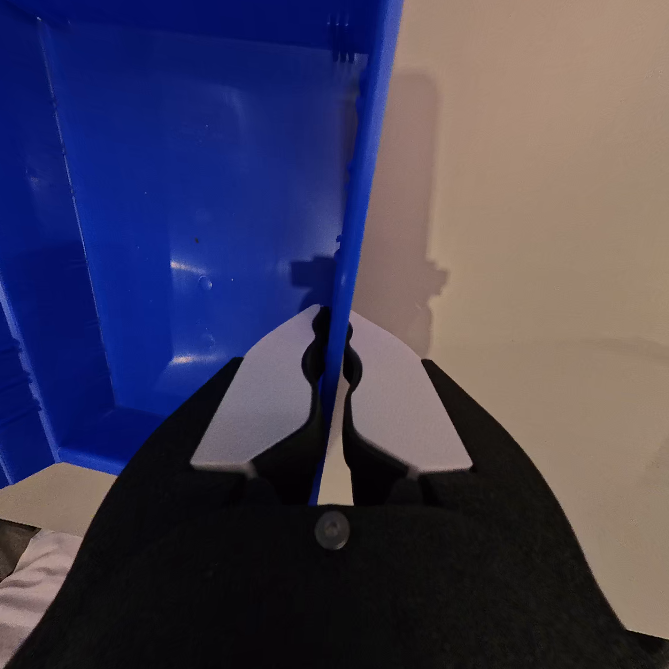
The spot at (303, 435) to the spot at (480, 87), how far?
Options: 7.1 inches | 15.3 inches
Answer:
7.1 inches
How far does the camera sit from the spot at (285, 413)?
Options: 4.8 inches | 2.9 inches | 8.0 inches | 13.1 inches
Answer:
2.9 inches
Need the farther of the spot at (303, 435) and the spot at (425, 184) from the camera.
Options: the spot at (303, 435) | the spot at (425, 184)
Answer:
the spot at (425, 184)
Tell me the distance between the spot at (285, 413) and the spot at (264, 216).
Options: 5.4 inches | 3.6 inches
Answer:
5.4 inches
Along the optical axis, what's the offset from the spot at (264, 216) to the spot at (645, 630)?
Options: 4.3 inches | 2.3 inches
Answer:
4.3 inches
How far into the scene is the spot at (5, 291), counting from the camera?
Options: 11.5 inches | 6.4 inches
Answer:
6.4 inches
